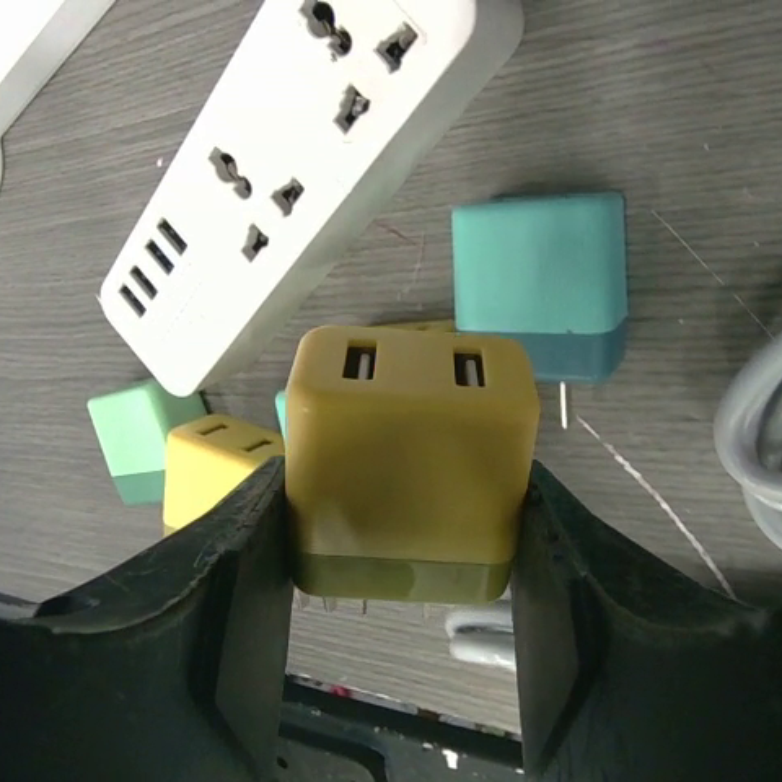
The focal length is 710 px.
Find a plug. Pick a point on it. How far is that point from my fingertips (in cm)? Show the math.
Where the fingertips would meet: at (397, 480), depth ≈ 14.9 cm
Plug: at (411, 399), depth ≈ 10.7 cm
Forward = object depth - fingertip depth = 10.7 - 14.9 = -4.2 cm
Right of the fingertips ≈ 0.3 cm
Down from the fingertips ≈ -1.7 cm
Total distance = √(forward² + right² + down²) = √((-4.2)² + 0.3² + (-1.7)²) = 4.5 cm
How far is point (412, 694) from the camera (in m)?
0.280
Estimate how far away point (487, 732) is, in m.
0.272
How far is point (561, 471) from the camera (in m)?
0.216
